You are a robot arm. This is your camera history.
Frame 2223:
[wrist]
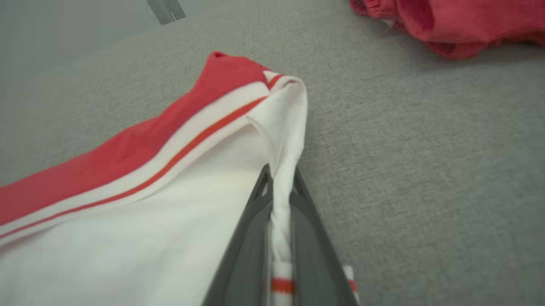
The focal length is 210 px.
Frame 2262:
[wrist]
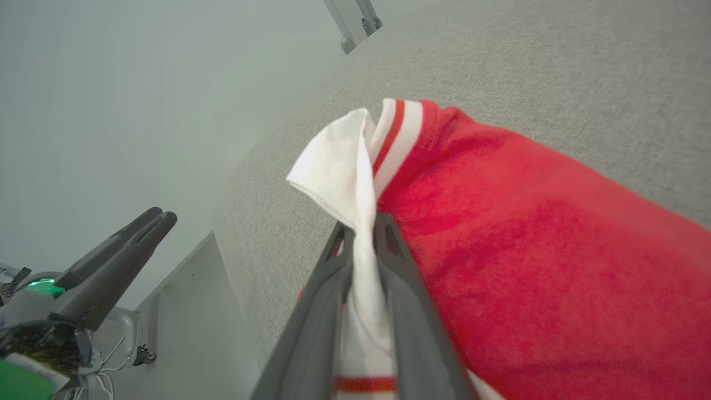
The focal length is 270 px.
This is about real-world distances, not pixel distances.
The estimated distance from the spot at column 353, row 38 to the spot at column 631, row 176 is 85.2 cm.
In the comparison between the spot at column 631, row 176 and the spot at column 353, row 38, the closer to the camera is the spot at column 631, row 176.
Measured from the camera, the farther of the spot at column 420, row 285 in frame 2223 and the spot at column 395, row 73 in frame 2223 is the spot at column 395, row 73 in frame 2223.
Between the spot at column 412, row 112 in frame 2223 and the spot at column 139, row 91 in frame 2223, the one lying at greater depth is the spot at column 139, row 91 in frame 2223.
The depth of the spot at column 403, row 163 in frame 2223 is 10.2 cm.
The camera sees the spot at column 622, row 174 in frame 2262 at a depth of 13.4 cm.
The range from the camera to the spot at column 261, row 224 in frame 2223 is 7.0 cm.
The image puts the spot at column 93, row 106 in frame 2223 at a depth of 18.5 cm.
